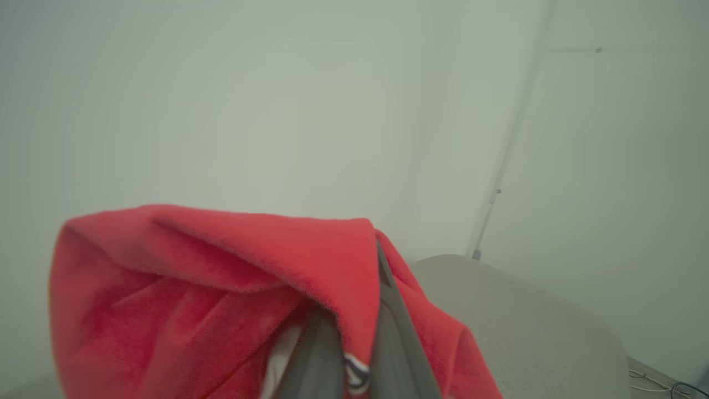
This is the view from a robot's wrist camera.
Input: How far does the camera sit from the spot at pixel column 460, row 61 (cm)? Leave out the unit.
Output: 74.2
Input: Is the spot at pixel column 317, row 174 nearer than 30 cm to the camera or not? Yes or no?
Output: no
Input: Is the spot at pixel column 248, row 158 more in the foreground than the spot at pixel column 177, row 153? Yes or no?
Output: no
Input: Seen from the camera, which is farther off, the spot at pixel column 278, row 94 or the spot at pixel column 80, row 58?
Output: spot at pixel column 278, row 94
Input: For the log: distance between the spot at pixel column 177, row 153 and the spot at pixel column 460, row 61 (cm)? Leave out the unit.
Output: 73.3
Input: Please tell me the depth of the spot at pixel column 81, row 180 as seen from the camera. Answer in cm. Leave out the unit.
Output: 33.8
